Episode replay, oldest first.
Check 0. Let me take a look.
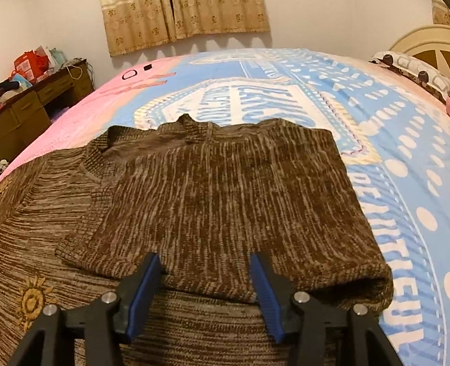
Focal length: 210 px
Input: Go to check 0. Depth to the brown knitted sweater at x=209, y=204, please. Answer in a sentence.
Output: That's 5.6 inches.
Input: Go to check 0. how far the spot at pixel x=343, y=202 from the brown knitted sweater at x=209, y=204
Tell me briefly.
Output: About 3.8 inches apart.
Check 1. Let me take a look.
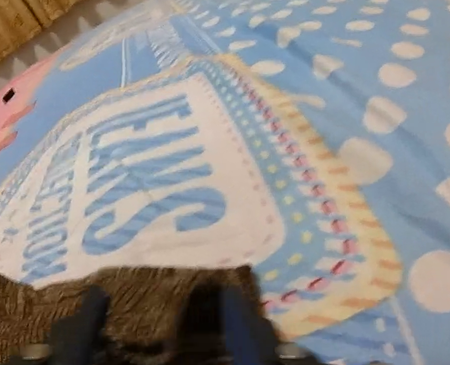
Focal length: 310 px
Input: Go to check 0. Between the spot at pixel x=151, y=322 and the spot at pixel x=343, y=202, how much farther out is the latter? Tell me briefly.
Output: 1.9 inches farther.
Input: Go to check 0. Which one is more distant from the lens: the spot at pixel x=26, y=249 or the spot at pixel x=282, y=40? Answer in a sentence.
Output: The spot at pixel x=282, y=40 sits farther back.
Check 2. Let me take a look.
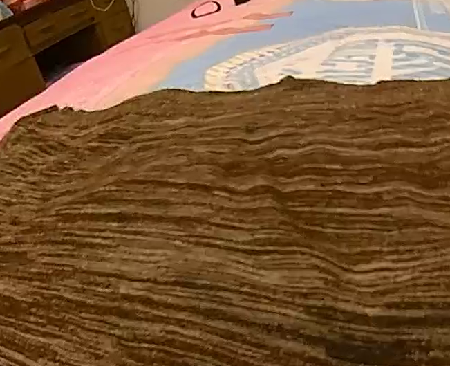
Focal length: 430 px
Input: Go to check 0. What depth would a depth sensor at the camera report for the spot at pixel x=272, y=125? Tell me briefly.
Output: Estimated at 8.1 inches.
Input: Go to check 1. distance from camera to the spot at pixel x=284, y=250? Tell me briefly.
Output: Around 5.3 inches.
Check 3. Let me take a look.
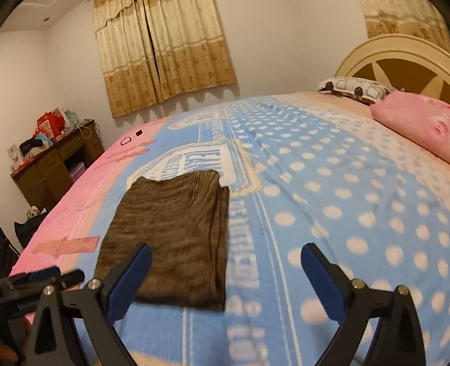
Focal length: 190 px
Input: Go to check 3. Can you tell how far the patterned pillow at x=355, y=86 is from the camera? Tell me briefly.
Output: Approximately 31.1 inches.
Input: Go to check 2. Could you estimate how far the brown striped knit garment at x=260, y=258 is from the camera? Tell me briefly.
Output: 5.7 inches, roughly.
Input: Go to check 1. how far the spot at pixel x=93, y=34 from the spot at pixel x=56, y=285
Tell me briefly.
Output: Around 31.3 inches.
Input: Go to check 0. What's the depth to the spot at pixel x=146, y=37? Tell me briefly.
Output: Looks like 56.7 inches.
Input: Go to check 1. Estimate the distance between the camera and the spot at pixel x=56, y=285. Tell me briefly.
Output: 5.8 inches, roughly.
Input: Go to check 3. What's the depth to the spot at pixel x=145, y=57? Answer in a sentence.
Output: Its depth is about 59.6 inches.
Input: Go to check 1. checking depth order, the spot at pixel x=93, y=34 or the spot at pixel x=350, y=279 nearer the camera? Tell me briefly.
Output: Should be the spot at pixel x=350, y=279.
